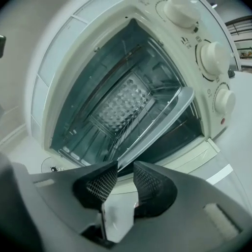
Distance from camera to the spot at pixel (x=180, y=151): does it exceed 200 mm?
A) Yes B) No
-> B)
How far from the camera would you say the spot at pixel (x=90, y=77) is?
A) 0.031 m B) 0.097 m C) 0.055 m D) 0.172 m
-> B)
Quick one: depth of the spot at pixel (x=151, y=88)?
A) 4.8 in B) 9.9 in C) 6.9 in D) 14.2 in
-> B)
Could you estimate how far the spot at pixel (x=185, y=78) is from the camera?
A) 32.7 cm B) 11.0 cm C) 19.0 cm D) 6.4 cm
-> D)
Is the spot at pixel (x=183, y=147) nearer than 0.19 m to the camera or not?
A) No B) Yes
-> B)
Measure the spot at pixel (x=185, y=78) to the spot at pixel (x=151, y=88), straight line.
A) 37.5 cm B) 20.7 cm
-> B)
